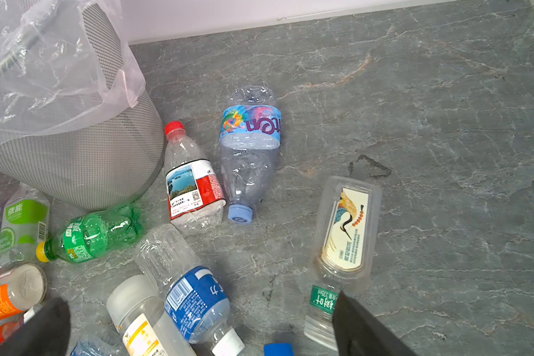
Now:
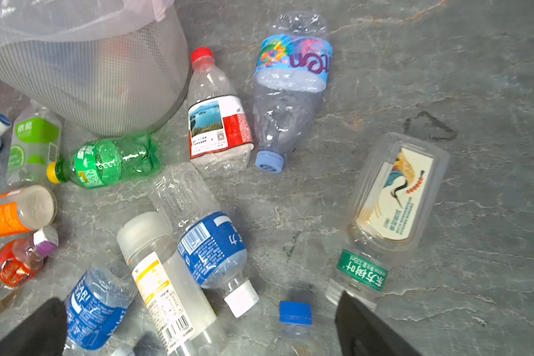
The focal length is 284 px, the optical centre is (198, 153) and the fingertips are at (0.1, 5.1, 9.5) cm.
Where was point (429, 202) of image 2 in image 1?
[371, 232]
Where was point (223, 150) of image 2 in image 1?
[199, 209]
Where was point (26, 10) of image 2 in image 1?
[24, 115]
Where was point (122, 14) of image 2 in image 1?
[102, 107]
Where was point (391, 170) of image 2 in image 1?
[338, 208]
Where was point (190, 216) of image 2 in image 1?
[173, 273]
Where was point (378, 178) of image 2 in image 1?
[331, 216]
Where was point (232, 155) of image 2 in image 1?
[207, 212]
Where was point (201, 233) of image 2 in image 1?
[184, 288]
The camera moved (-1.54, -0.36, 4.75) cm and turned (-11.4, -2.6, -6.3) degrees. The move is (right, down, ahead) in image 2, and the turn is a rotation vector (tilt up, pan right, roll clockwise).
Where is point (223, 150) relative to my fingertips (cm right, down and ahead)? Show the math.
Same point in image 1: (199, 209)
Lens distortion: small
Without the rotation = (199, 209) rotated by (11.4, 2.6, 6.3) degrees = (209, 152)
Disparity in x = 209 - 223 = -14 px
Pixels from centre = 209 - 198 = 11 px
Depth = (focal length * move right - pixels from centre * move ahead) / disparity = (284 * (-1.54) - 11 * 4.75) / (-14) = (-437.36 - 52.25) / (-14) = -489.61 / (-14) = 35.0 cm
Right of the camera = (x - centre x) * depth / focal length = (223 - 198) * 35.0 / 284 = 3.1 cm
Down from the camera = (y - centre y) * depth / focal length = (150 - 153) * 35.0 / 284 = -0.4 cm
Offset = (right, down, depth) - fingertips = (3.1, -0.4, 35.0) - (0.1, 5.1, 9.5) = (3.0, -5.5, 25.5) cm
Between the fingers? no
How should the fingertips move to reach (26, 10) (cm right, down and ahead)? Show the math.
Same point in image 1: (24, 115)
Lens distortion: small, but non-square pixels can throw off triangulation
Estimated depth: about 21.2 cm
Right of the camera: about -12.9 cm
Down from the camera: about -10.0 cm
Offset = (right, down, depth) - fingertips = (-12.9, -10.0, 21.2) - (0.1, 5.1, 9.5) = (-13.0, -15.1, 11.7) cm
Between the fingers? no
